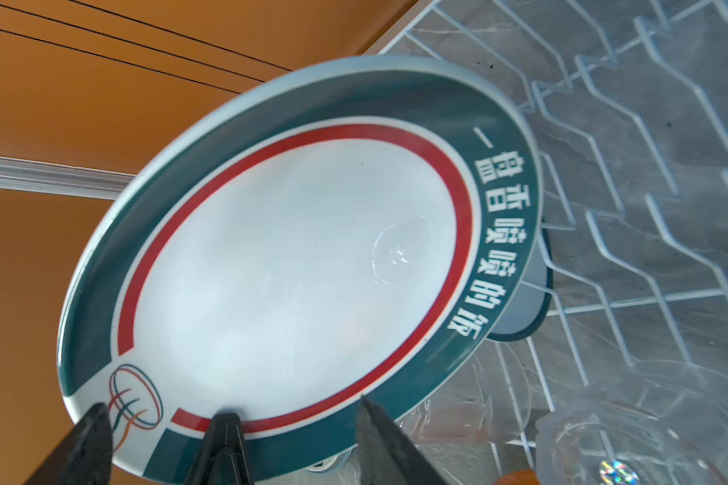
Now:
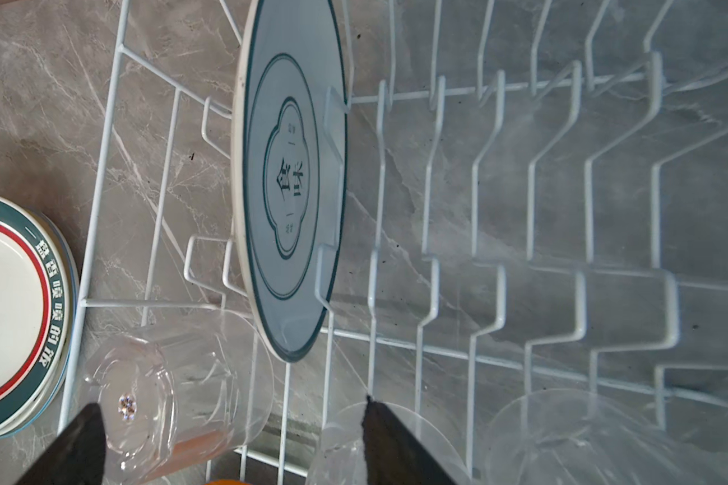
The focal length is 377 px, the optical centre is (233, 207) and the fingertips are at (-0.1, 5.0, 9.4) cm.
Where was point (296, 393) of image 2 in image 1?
[556, 380]
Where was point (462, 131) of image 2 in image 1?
[626, 89]
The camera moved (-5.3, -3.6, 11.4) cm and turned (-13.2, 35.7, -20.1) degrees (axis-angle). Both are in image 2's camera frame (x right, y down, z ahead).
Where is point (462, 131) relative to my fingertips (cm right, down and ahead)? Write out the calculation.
In image 1: (626, 89)
Lens distortion: small
With the camera's turn undone = (626, 89) rotated by (13.2, -35.7, 20.1) degrees = (337, 115)
Shift in x = 337 - 462 = -125 px
Pixels from centre = 337 - 233 = 104 px
Depth = (focal length * move right - pixels from centre * move ahead) / shift = (377 * (-5.3) - 104 * 11.4) / (-125) = (-1998.1 - 1185.6) / (-125) = -3183.7 / (-125) = 25.5 cm
Right of the camera ≈ 15.5 cm
Down from the camera ≈ -4.8 cm
Offset = (right, down, depth) - fingertips = (15.5, -4.8, 25.5) - (-0.1, 5.0, 9.4) = (15.6, -9.8, 16.1) cm
Between the fingers? no
